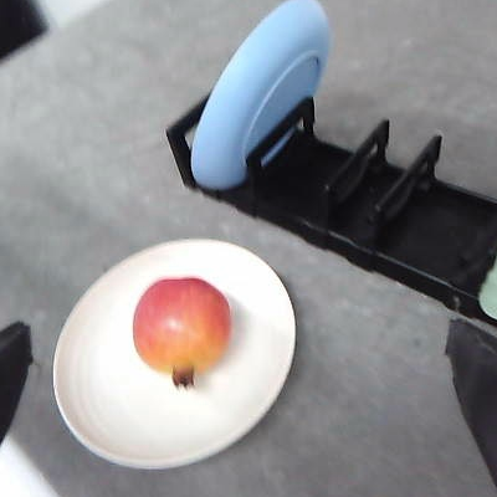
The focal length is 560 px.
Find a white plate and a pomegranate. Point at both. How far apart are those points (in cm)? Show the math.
White plate: at (124, 410), depth ≈ 44.1 cm
Pomegranate: at (183, 317), depth ≈ 41.3 cm
Difference in the image plane ≈ 9.2 cm
Depth difference = 44.1 − 41.3 = 2.8 cm
Straight-line distance = √(difference in the image plane² + depth difference²) = √(9.2² + 2.8²) = 9.6 cm
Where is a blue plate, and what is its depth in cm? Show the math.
Location: (276, 66)
Edges: (193, 172), (324, 12)
Apparent size = √((324 − 193)² + (172 − 12)²) = 207 px
Actual size ≈ 18.5 cm
Depth = focal length × actual size / apparent size = 560 × 18.5 / 207 = 50.0 cm
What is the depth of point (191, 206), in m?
0.60
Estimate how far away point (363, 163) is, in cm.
55.2
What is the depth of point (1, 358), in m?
0.11
